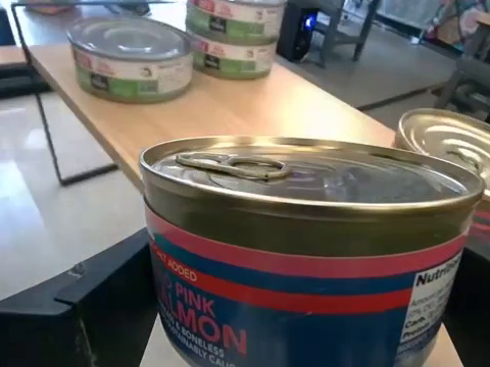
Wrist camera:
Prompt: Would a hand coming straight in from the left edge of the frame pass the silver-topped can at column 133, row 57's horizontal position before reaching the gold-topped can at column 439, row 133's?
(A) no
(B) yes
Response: B

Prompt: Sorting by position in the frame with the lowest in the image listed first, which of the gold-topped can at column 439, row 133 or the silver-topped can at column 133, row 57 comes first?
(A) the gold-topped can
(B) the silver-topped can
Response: A

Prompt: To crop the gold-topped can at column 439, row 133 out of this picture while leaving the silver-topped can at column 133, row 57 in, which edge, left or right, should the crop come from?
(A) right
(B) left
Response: A

